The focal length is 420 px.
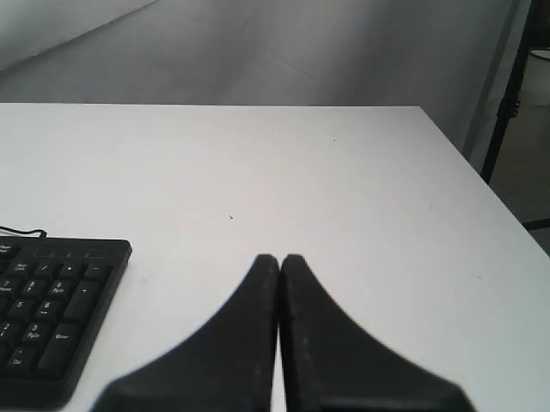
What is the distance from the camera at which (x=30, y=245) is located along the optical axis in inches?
14.93

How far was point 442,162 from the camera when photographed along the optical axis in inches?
22.74

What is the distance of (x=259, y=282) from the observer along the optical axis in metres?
0.096

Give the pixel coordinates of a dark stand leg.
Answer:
(507, 93)

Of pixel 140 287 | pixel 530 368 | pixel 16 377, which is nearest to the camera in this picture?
pixel 16 377

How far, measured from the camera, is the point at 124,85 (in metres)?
0.893

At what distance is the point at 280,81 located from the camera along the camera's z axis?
925 mm

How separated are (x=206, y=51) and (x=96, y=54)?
0.706 feet

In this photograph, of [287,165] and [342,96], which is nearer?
[287,165]

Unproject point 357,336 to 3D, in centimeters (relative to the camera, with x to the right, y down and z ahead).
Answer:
(1.4, 2.6, 7.4)

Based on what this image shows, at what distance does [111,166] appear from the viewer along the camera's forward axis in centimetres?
53.4

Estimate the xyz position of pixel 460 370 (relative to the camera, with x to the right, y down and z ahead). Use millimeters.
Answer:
(136, 133, 312)

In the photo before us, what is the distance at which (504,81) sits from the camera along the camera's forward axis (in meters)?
0.953

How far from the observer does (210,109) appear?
0.701 m

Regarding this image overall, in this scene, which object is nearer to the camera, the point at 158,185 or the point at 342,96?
the point at 158,185

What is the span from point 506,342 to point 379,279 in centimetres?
10.7

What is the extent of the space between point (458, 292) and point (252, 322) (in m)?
0.348

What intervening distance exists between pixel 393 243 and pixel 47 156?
17.18 inches
